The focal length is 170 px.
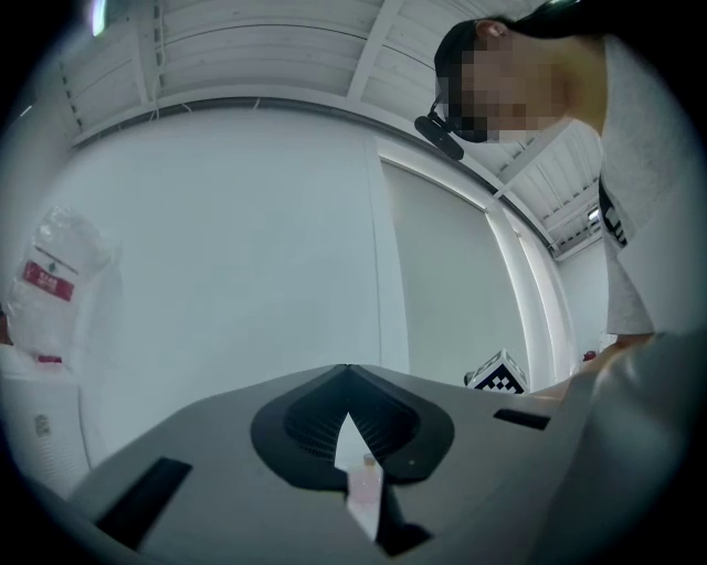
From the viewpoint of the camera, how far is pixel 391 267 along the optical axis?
0.56 m

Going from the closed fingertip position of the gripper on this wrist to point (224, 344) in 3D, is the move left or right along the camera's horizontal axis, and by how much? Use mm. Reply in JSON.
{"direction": "left", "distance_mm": 311}

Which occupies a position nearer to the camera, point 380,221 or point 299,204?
point 299,204

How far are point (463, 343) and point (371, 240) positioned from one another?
2.391 ft

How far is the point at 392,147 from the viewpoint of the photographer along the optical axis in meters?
1.12

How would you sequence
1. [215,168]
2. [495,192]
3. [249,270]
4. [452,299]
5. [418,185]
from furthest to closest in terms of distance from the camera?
1. [495,192]
2. [418,185]
3. [452,299]
4. [215,168]
5. [249,270]

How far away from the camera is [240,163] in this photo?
55.2cm

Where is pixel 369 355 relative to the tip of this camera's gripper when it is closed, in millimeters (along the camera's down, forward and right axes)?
(143, 315, 38)

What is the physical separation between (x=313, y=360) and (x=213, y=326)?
261 mm

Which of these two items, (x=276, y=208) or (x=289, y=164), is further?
(x=289, y=164)

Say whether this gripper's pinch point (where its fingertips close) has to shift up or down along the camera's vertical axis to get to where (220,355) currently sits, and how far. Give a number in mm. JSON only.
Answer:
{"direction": "down", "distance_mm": 118}

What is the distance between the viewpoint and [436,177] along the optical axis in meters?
1.34

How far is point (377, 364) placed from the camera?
0.42m

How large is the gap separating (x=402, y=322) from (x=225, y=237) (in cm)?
60.0

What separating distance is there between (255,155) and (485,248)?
1801mm

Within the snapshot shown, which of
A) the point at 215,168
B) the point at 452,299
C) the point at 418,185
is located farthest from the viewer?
the point at 418,185

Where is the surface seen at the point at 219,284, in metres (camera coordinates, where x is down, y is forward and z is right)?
(0.002, 0.371, -0.351)

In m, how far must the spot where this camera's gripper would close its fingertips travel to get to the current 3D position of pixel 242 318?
0.38

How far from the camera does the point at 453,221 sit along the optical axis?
120.4 cm

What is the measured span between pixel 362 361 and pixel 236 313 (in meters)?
0.34

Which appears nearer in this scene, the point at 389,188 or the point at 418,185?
the point at 389,188

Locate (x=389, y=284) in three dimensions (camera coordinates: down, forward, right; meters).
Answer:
(0.003, 0.535, 0.121)

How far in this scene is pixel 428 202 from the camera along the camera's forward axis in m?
1.17

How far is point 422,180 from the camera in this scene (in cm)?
131.7

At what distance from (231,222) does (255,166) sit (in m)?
0.34

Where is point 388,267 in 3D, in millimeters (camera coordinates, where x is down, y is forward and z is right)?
(-54, 560, 123)

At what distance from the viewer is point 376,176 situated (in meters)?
0.79
